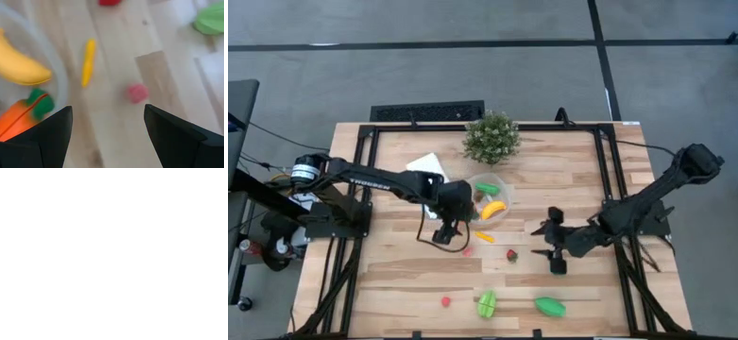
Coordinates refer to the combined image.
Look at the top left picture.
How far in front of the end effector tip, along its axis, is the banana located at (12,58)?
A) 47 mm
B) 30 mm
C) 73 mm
C

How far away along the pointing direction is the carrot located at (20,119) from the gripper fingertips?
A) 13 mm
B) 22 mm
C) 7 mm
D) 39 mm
D

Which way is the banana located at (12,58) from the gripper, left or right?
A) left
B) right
A

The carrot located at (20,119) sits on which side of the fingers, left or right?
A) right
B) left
B

